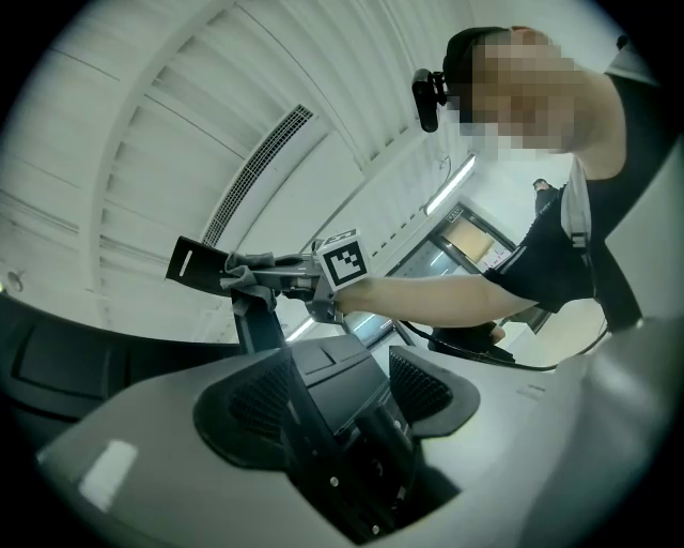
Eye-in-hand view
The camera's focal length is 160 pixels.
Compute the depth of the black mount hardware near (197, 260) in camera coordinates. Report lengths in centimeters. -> 23.3 cm
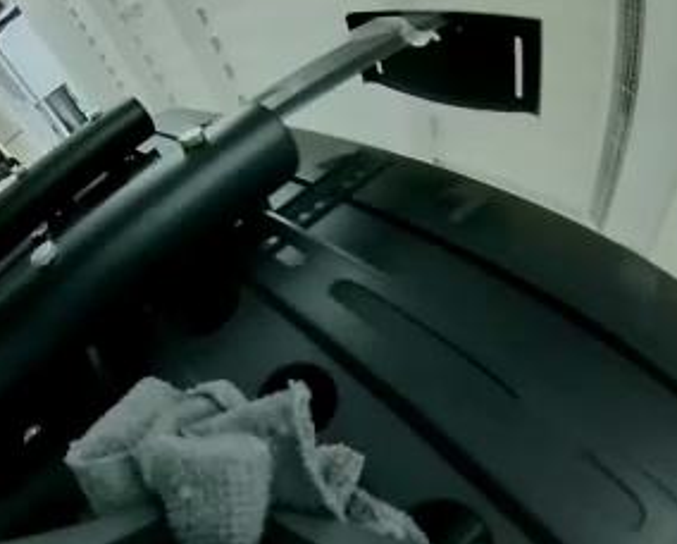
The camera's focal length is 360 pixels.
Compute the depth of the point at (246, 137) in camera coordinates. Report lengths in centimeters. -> 17.0 cm
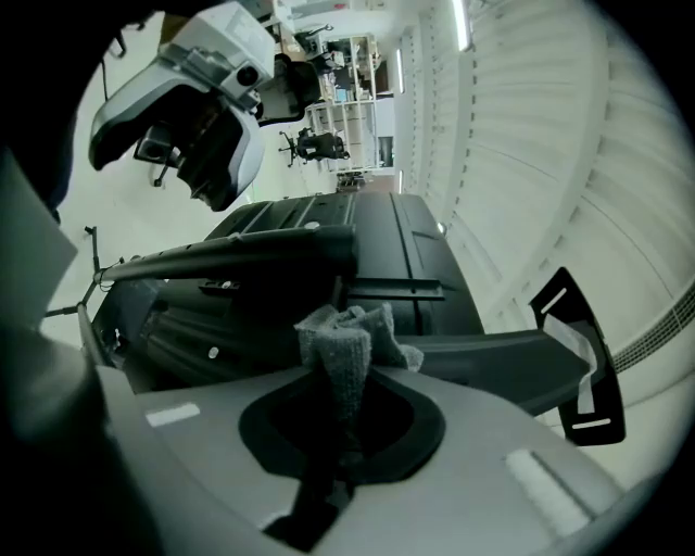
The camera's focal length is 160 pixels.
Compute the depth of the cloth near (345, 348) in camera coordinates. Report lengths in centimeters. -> 7.9 cm
